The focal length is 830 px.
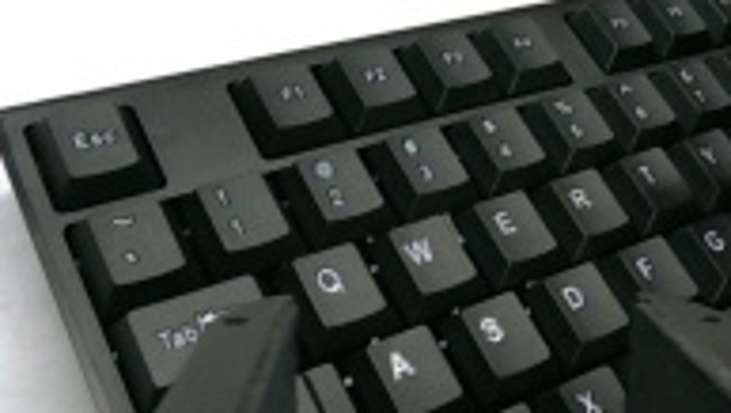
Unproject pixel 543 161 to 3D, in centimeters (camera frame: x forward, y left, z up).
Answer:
(16.8, -3.6, 0.9)

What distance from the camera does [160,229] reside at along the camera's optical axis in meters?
0.140

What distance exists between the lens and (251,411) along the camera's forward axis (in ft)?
0.251

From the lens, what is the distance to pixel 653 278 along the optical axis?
15.7cm

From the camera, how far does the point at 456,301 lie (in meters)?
0.148

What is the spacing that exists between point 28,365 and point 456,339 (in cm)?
7.5

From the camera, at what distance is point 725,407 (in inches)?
2.84

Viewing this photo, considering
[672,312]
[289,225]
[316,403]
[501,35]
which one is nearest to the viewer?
[672,312]

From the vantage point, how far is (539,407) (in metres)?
0.139

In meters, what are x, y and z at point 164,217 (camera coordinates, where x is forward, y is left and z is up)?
(0.142, 0.034, -0.002)

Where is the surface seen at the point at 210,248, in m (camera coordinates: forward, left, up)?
(0.143, 0.027, -0.007)

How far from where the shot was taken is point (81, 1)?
0.197 metres

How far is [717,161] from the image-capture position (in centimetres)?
18.0

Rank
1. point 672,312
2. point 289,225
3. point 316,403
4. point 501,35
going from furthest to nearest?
point 501,35
point 289,225
point 316,403
point 672,312

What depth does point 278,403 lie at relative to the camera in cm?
8.7

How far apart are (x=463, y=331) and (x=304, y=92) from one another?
2.21 inches

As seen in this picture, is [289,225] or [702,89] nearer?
[289,225]

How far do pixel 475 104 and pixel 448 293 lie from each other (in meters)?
0.049

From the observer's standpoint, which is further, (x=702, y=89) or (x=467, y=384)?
(x=702, y=89)

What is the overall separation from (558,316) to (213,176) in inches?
2.68

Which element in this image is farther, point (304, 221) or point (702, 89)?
point (702, 89)

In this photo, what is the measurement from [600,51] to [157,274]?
117 millimetres

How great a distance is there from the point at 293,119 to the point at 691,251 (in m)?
0.085
